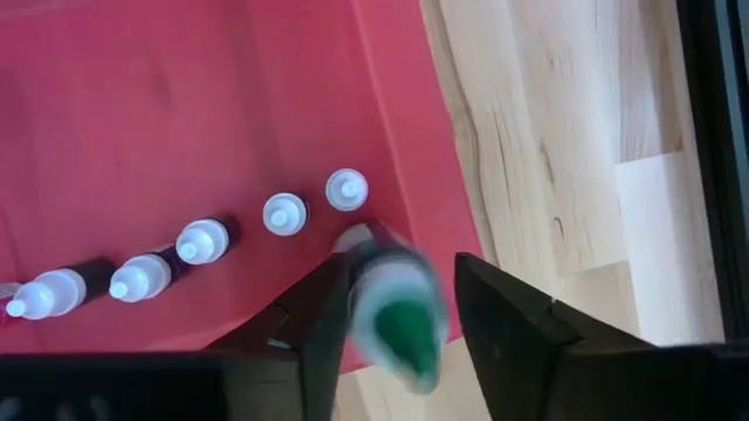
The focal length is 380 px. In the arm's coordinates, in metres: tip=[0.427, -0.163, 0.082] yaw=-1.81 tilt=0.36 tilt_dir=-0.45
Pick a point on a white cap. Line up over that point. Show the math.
White cap: at (284, 211)
Going straight down, the gripper lands at: (409, 275)
Offset right in the picture: about -0.042 m
Offset up in the picture: about 0.019 m
Picture right, in the arm's axes = (cos(yaw), sin(yaw)) = (cos(-1.81), sin(-1.81)) = (-0.237, -0.972)
Picture up, in the arm's axes = (-sin(yaw), cos(yaw)) = (0.972, -0.237)
Move = offset right * picture right + offset up * picture up = -0.042 * (-0.237, -0.972) + 0.019 * (0.972, -0.237) = (0.028, 0.036) m
Goal = tip + move = (0.427, -0.163) + (0.028, 0.036) = (0.455, -0.127) m
Distance to move = sqrt(0.028^2 + 0.036^2) = 0.046 m
Lined up before the move (within 0.02 m)? 0.046 >= 0.02, so no
